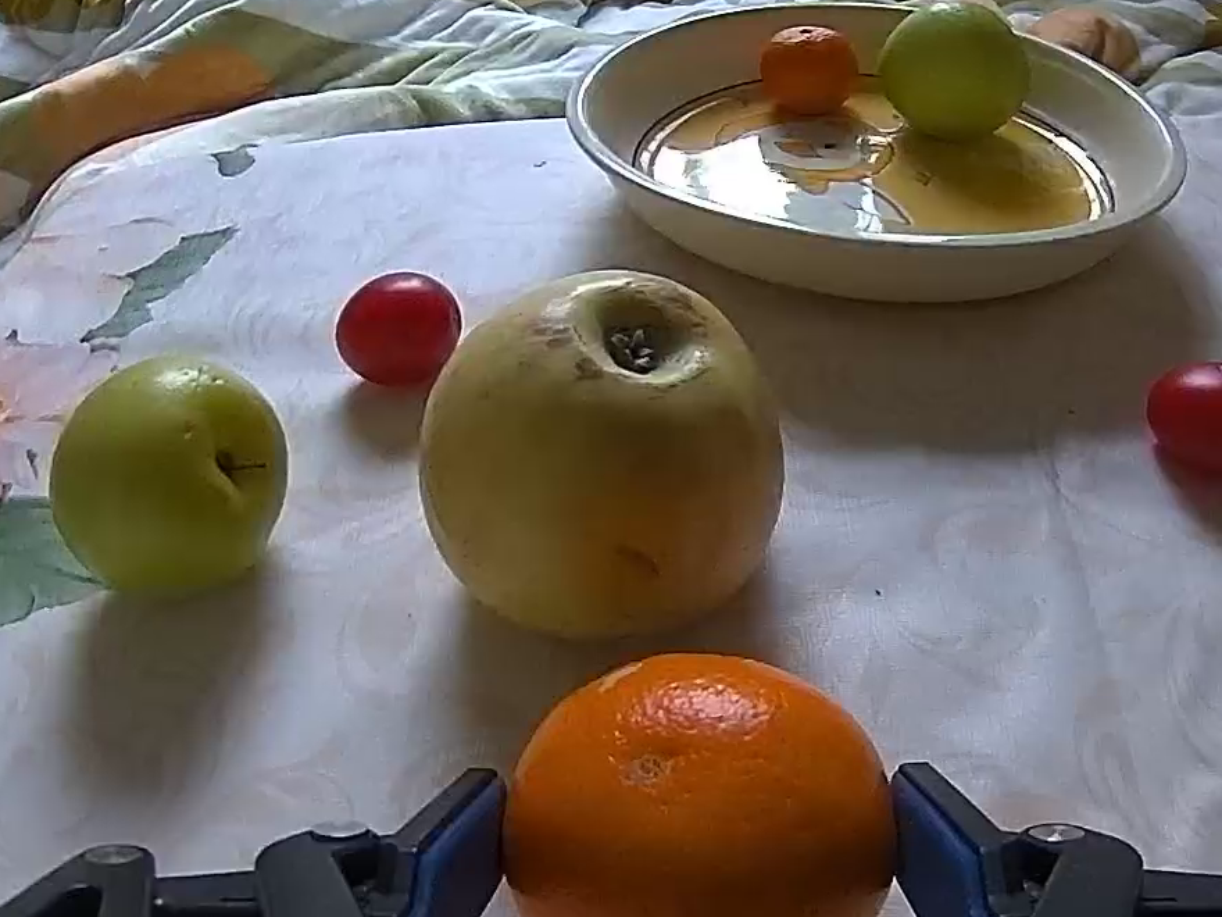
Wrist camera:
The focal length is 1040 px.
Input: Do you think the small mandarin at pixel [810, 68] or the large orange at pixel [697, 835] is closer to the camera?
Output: The large orange, by the look of it.
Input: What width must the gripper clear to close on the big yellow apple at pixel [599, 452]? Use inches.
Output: 2.6 in or so.
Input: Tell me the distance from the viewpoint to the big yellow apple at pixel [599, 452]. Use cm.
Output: Close to 16.6 cm.
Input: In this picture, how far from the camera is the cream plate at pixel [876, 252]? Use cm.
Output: About 23.6 cm from the camera.
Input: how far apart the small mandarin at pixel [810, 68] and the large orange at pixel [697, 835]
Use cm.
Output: approx 29.6 cm
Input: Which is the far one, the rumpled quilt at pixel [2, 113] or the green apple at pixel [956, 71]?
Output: It's the rumpled quilt.
